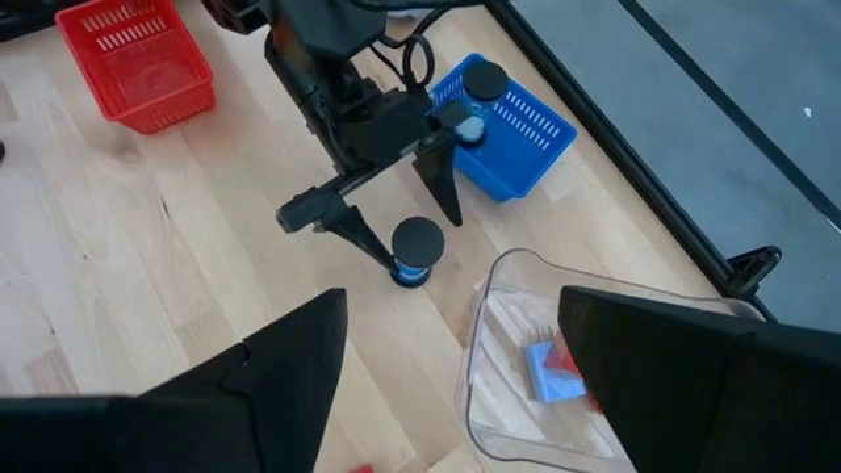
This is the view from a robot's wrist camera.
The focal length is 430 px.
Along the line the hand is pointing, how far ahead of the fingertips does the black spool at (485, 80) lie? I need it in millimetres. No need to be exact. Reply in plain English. Estimated 358 mm.
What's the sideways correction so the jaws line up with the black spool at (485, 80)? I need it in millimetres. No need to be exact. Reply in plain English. 55 mm to the right to line up with the black spool at (485, 80).
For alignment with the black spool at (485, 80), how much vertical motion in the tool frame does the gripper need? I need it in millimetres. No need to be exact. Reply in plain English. Should be 50 mm up.
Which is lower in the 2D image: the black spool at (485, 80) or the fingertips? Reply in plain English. In the 2D image, the fingertips appear lower than the black spool at (485, 80).
